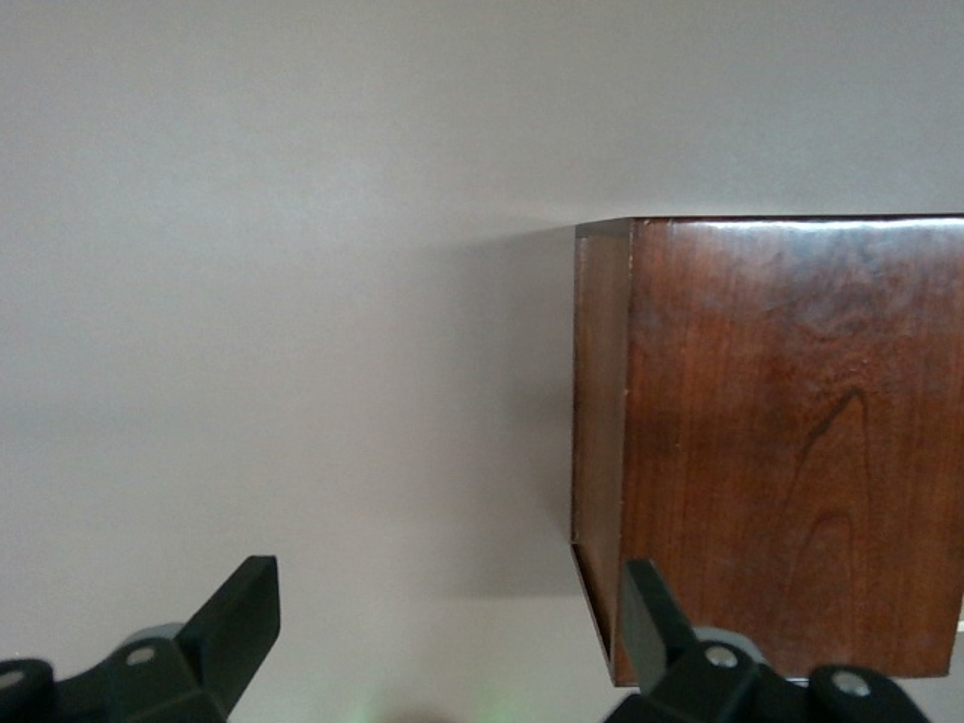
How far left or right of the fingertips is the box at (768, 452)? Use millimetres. Right by 205 mm.
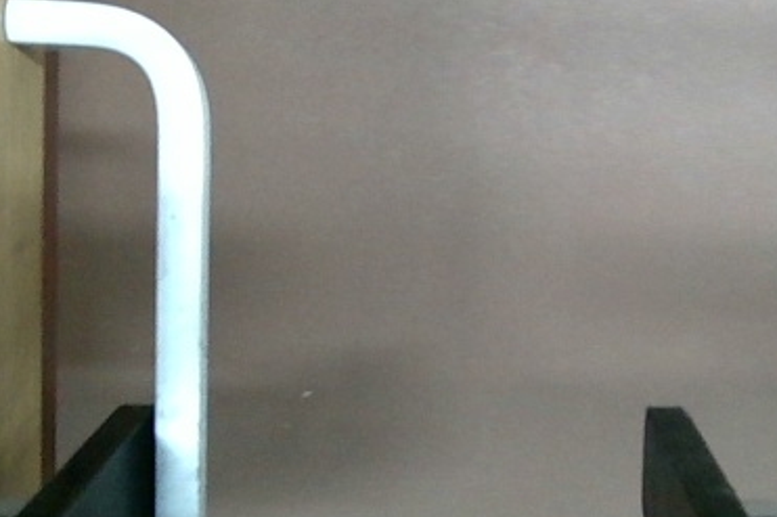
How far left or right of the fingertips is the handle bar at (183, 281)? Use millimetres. Left by 35 mm.
